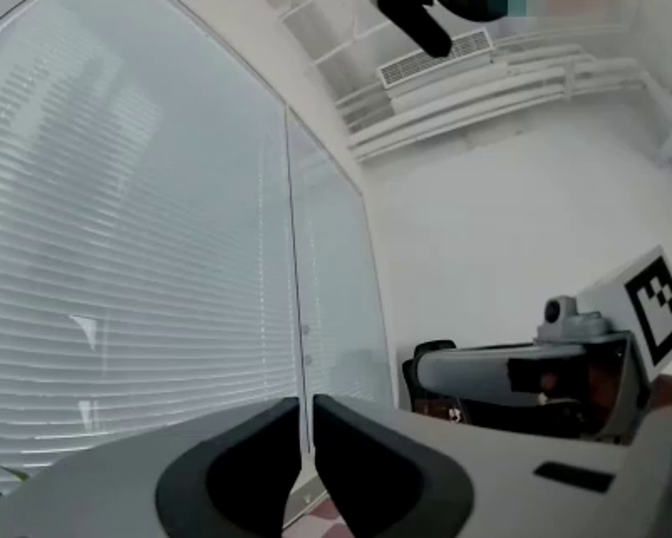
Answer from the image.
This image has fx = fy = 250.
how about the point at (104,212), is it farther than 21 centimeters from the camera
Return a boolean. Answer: true
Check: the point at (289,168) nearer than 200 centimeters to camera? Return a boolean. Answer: true
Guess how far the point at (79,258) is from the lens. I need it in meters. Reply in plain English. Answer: From where the picture was taken, the point at (79,258) is about 0.306 meters away.
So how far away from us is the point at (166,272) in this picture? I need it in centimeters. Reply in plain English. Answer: In camera coordinates, the point at (166,272) has a depth of 46.6 centimeters.
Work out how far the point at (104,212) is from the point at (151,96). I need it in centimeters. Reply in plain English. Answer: distance from the point at (104,212) to the point at (151,96) is roughly 35.8 centimeters
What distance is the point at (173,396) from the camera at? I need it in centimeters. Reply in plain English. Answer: In this image, the depth of the point at (173,396) is roughly 40.9 centimeters.
